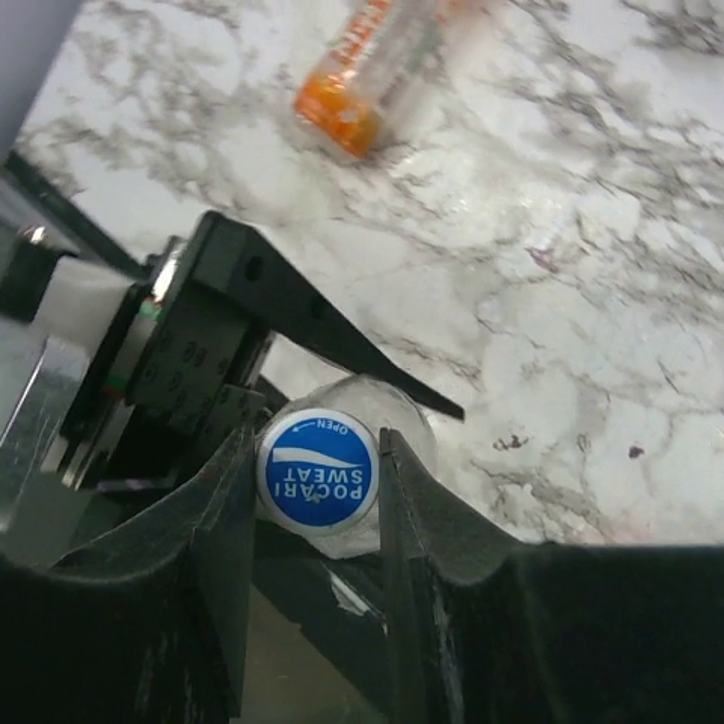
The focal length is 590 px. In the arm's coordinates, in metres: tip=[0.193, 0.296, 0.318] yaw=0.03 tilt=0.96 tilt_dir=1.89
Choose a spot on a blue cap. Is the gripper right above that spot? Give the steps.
Blue cap: pixel (319, 453)
Going straight down, the gripper lands at: (325, 443)
Error right in the picture ≈ 0.006 m
Error up in the picture ≈ 0.000 m
Picture right, in the arm's axes = (cos(yaw), sin(yaw)) = (cos(0.03), sin(0.03)) = (1.000, 0.030)
Picture up, in the arm's axes = (-sin(yaw), cos(yaw)) = (-0.030, 1.000)
Move = error right × picture right + error up × picture up = 0.006 × (1.000, 0.030) + 0.000 × (-0.030, 1.000) = (0.006, 0.000) m
Target = tip + move = (0.193, 0.296) + (0.006, 0.000) = (0.199, 0.296) m
Length of the move = √(0.006² + 0.000²) = 0.006 m
Lined up (within 0.02 m)? 0.006 < 0.02, so yes
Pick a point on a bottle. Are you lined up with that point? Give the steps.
Bottle: pixel (349, 97)
Going straight down, the gripper lands at: (325, 443)
Error right in the picture ≈ -0.091 m, ignoring height (the point only appears right of the landing spot because of the viewpoint)
Error up in the picture ≈ 0.218 m
Picture right, in the arm's axes = (cos(yaw), sin(yaw)) = (cos(0.03), sin(0.03)) = (1.000, 0.030)
Picture up, in the arm's axes = (-sin(yaw), cos(yaw)) = (-0.030, 1.000)
Move = error right × picture right + error up × picture up = -0.091 × (1.000, 0.030) + 0.218 × (-0.030, 1.000) = (-0.098, 0.215) m
Target = tip + move = (0.193, 0.296) + (-0.098, 0.215) = (0.095, 0.511) m
Length of the move = √((-0.098)² + 0.215²) = 0.236 m
Lined up (within 0.02 m)? 0.236 ≥ 0.02, so no
